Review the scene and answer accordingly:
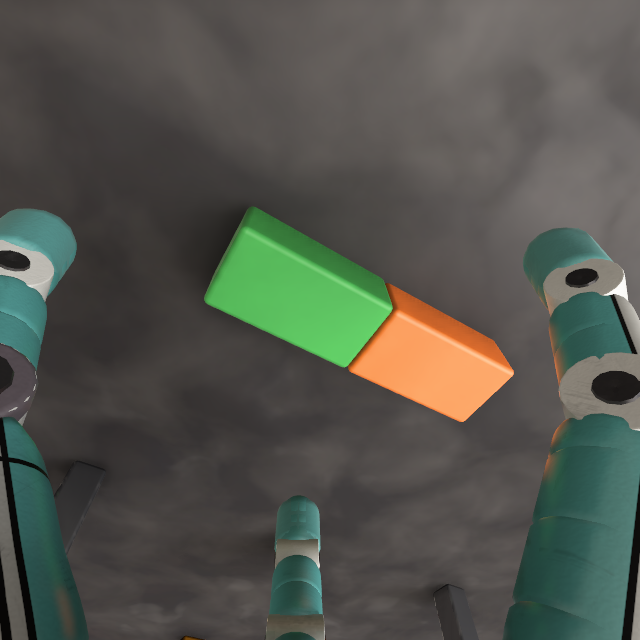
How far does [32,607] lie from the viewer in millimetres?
42

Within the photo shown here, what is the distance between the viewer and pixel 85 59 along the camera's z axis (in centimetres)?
11.5

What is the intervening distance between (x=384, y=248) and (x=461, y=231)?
0.027 meters

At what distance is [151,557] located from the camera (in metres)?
0.250

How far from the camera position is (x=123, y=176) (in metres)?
0.132

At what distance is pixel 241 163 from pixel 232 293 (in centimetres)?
4.1

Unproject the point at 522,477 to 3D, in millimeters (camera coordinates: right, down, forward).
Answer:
(106, 83, 218)

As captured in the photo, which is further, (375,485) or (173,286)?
(375,485)

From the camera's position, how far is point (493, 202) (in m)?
0.140

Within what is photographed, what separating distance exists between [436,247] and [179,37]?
0.101m

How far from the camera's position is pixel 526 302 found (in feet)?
0.528

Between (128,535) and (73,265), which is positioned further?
(128,535)

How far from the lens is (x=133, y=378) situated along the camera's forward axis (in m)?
0.176

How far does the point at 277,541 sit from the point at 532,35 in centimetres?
16.8

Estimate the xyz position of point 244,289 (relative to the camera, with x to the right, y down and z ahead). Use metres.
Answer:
(-0.024, -0.010, 0.130)

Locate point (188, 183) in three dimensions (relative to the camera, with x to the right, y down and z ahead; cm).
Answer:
(-4.2, -4.4, 13.4)

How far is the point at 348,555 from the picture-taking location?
0.836ft

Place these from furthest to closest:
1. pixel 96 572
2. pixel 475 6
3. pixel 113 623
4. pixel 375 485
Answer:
pixel 113 623, pixel 96 572, pixel 375 485, pixel 475 6

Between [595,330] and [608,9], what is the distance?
3.95 inches

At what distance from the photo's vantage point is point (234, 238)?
12.5 centimetres

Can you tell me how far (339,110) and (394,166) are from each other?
0.079ft

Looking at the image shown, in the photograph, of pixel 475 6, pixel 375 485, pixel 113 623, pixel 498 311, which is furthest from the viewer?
pixel 113 623
